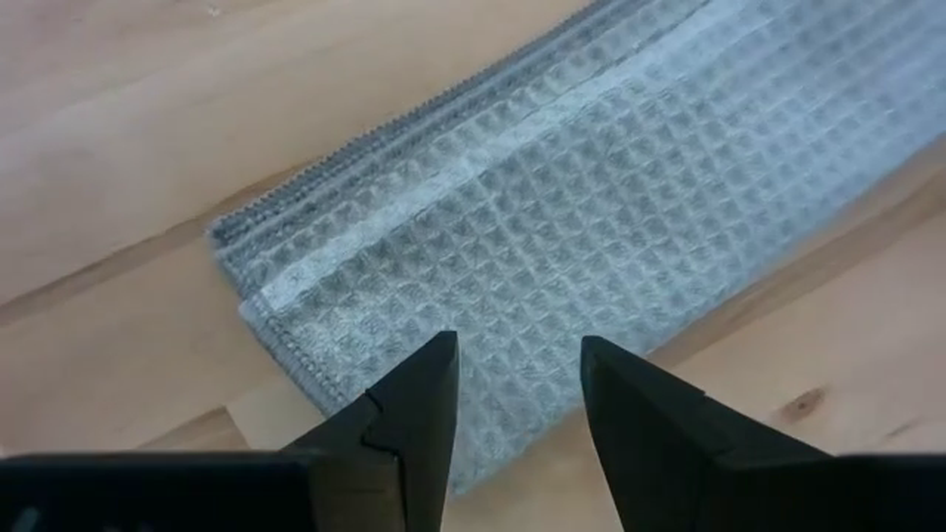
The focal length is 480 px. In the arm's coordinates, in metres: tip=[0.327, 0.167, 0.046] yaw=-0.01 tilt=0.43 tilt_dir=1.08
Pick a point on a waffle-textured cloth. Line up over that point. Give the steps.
Waffle-textured cloth: pixel (556, 212)
Going straight down, the gripper lands at: (490, 339)
Error right in the picture ≈ 0.020 m
Error up in the picture ≈ 0.038 m
Picture right, in the arm's axes = (cos(yaw), sin(yaw)) = (cos(-0.01), sin(-0.01)) = (1.000, -0.010)
Picture up, in the arm's axes = (-sin(yaw), cos(yaw)) = (0.010, 1.000)
Move = error right * picture right + error up * picture up = 0.020 * (1.000, -0.010) + 0.038 * (0.010, 1.000) = (0.020, 0.038) m
New position = tip + move = (0.327, 0.167) + (0.020, 0.038) = (0.347, 0.205) m
Length of the move = sqrt(0.020^2 + 0.038^2) = 0.043 m
Lined up before the move (within 0.02 m)? 0.043 >= 0.02, so no
